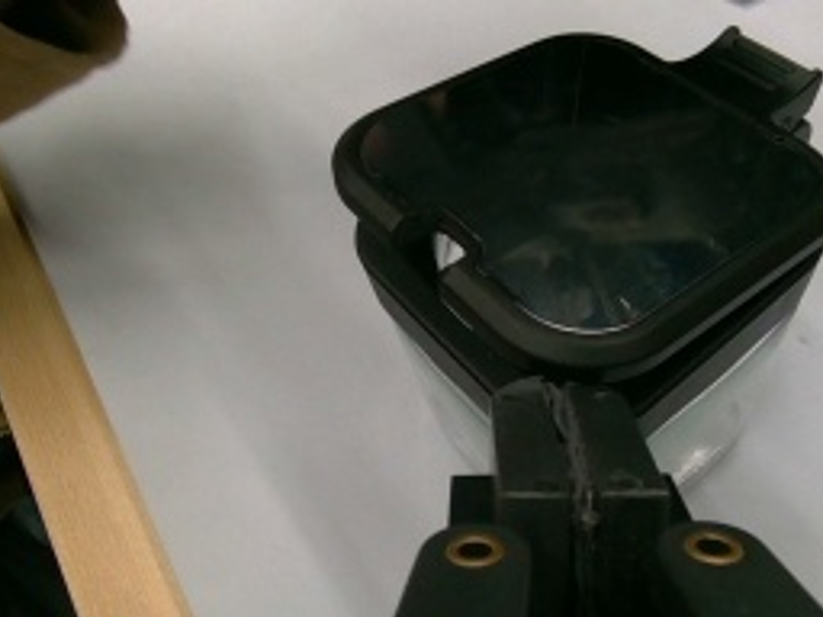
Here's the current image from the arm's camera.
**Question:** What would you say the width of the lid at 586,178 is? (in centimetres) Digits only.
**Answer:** 8

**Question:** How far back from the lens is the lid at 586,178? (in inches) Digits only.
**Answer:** 5

